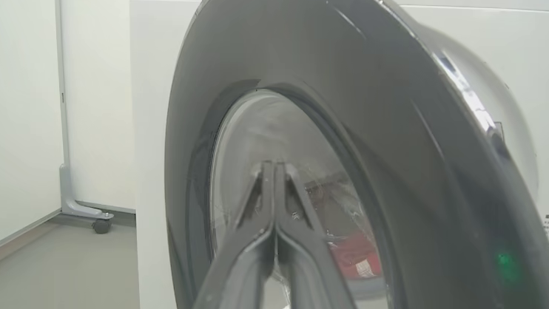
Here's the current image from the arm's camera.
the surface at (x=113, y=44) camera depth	1000 millimeters
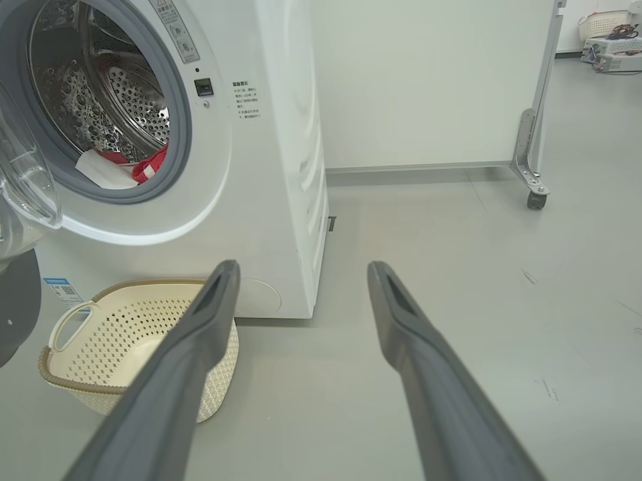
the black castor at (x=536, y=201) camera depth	891 millimeters
